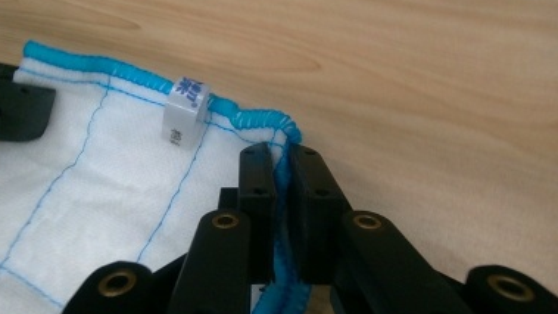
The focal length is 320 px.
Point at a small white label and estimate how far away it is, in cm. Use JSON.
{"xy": [187, 96], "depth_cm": 10.0}
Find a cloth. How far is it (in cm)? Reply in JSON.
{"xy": [72, 201], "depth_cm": 10.7}
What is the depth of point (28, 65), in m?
0.119
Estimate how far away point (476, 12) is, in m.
0.143
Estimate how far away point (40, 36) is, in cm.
17.8
